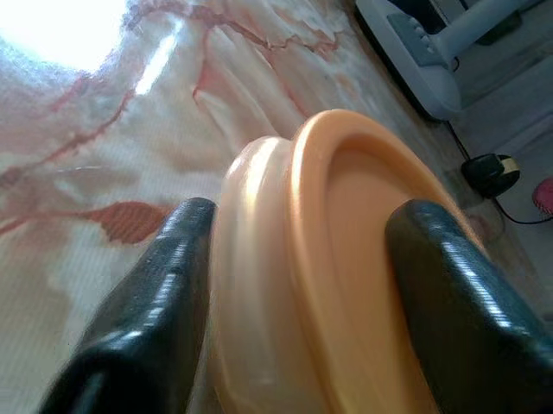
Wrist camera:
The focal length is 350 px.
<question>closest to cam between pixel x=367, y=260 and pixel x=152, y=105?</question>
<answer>pixel x=367, y=260</answer>
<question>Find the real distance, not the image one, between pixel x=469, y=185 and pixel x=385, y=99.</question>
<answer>8.8 inches</answer>
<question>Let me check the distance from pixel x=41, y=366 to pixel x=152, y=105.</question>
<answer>3.9 inches</answer>
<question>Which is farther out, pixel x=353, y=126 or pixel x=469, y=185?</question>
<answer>pixel x=469, y=185</answer>
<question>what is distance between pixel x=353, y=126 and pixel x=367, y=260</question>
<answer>1.7 inches</answer>
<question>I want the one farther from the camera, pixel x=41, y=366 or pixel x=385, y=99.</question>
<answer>pixel x=385, y=99</answer>
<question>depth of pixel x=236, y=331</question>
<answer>2.9 inches</answer>
